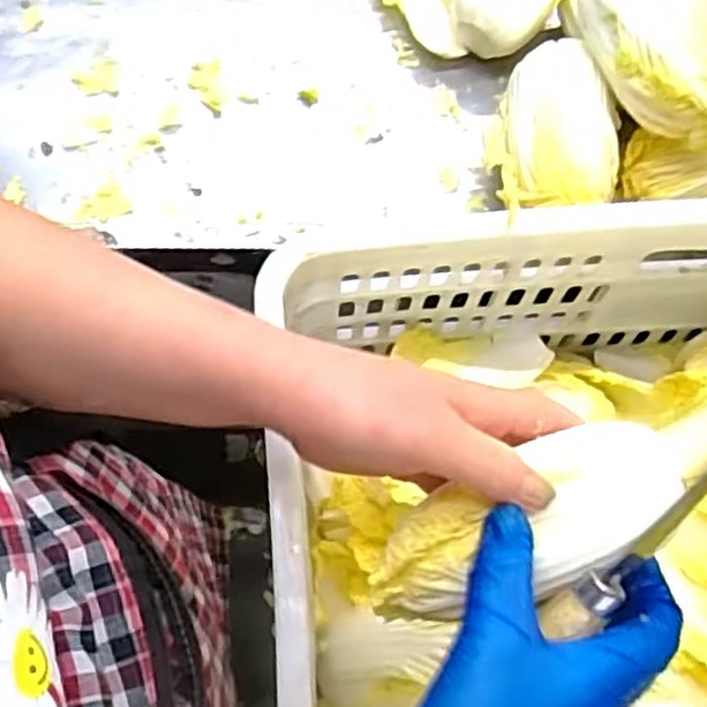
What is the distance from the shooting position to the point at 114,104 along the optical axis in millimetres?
615

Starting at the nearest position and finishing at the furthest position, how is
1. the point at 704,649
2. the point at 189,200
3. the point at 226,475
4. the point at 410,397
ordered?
the point at 410,397, the point at 704,649, the point at 189,200, the point at 226,475

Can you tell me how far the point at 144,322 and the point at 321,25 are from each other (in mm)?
404

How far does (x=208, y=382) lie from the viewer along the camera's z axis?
0.336 meters

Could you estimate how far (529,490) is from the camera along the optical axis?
1.079ft

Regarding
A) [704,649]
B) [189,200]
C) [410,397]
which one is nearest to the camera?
[410,397]

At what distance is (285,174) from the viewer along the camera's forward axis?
1.979 feet

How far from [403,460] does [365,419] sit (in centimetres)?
2.4

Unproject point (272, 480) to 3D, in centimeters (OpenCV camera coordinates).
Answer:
(-4.2, 6.6, 41.8)

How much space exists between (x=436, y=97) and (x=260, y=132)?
13.8 centimetres

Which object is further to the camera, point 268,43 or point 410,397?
point 268,43

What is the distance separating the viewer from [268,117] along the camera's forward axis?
0.625 meters

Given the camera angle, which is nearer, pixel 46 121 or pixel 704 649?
pixel 704 649

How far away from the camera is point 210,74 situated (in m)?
0.625

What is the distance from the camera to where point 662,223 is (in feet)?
1.654

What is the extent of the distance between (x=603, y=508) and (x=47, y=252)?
0.838 feet

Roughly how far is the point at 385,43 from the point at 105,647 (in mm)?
499

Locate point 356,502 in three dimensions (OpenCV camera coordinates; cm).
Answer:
(0.2, 11.2, 60.7)

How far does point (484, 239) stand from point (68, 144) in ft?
1.042

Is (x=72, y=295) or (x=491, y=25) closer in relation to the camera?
(x=72, y=295)

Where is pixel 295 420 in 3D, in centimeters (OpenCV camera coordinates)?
(-2.4, 2.8, 33.5)

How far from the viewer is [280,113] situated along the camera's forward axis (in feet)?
2.058

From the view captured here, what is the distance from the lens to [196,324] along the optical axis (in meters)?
0.336
